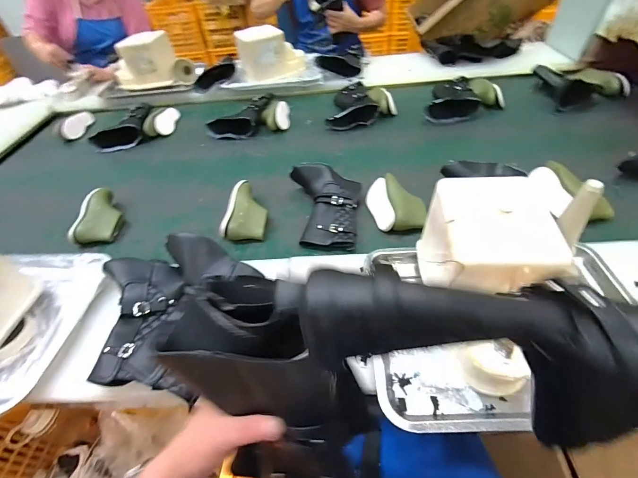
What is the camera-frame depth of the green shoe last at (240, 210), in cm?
74.2
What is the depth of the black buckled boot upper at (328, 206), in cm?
72.2
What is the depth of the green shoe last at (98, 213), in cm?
76.8
